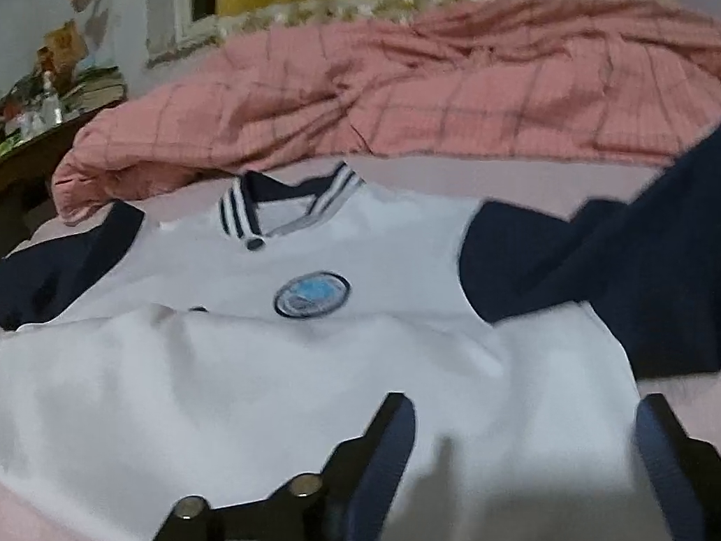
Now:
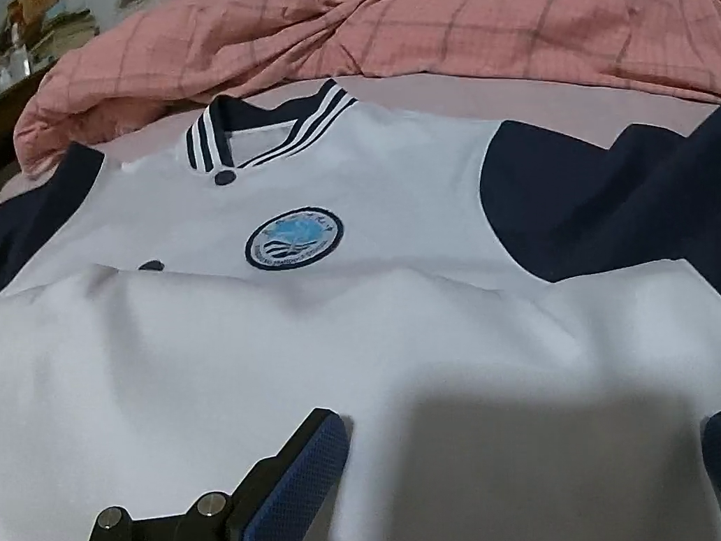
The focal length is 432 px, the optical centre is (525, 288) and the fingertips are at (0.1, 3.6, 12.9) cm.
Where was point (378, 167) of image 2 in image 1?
[379, 239]
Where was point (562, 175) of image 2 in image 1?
[528, 243]
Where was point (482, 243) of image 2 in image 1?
[454, 299]
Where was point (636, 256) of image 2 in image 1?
[556, 301]
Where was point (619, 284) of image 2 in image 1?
[535, 323]
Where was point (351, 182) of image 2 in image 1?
[358, 251]
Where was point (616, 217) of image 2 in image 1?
[557, 272]
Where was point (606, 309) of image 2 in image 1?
[523, 338]
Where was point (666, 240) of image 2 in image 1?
[593, 289]
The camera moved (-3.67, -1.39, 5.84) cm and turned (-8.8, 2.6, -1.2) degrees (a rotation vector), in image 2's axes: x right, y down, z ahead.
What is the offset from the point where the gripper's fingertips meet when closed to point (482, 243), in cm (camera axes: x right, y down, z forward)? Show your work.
In image 1: (454, 299)
Lens distortion: small
With the camera's turn undone = (454, 299) rotated by (8.8, -2.6, 1.2) degrees = (433, 230)
Shift in x = 433 - 482 = -49 px
Pixels from centre = 433 - 525 = -92 px
Depth = (focal length * move right - pixels from centre * move ahead) / shift = (432 * (-3.67) - (-92) * 5.84) / (-49) = (-1585.44 - (-537.28)) / (-49) = -1048.16 / (-49) = 21.4 cm
Right of the camera = (x - centre x) * depth / focal length = (482 - 525) * 21.4 / 432 = -2.1 cm
Down from the camera = (y - centre y) * depth / focal length = (243 - 288) * 21.4 / 432 = -2.2 cm
From the fingertips = (right, down, depth) - fingertips = (-2.1, -2.2, 21.4) - (0.1, 3.6, 12.9) = (-2.2, -5.8, 8.5) cm
Would closing now pinch that exact spot? no
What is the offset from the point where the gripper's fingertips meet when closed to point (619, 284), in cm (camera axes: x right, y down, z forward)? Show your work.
In image 1: (535, 323)
Lens distortion: small
With the camera's turn undone = (535, 323) rotated by (8.8, -2.6, 1.2) degrees = (515, 257)
Shift in x = 515 - 619 = -104 px
Pixels from centre = 515 - 525 = -10 px
Depth = (focal length * move right - pixels from centre * move ahead) / shift = (432 * (-3.67) - (-10) * 5.84) / (-104) = (-1585.44 - (-58.4)) / (-104) = -1527.04 / (-104) = 14.7 cm
Right of the camera = (x - centre x) * depth / focal length = (619 - 525) * 14.7 / 432 = 3.2 cm
Down from the camera = (y - centre y) * depth / focal length = (284 - 288) * 14.7 / 432 = -0.1 cm
From the fingertips = (right, down, depth) - fingertips = (3.2, -0.1, 14.7) - (0.1, 3.6, 12.9) = (3.1, -3.7, 1.8) cm
Would closing now pinch that exact spot? no
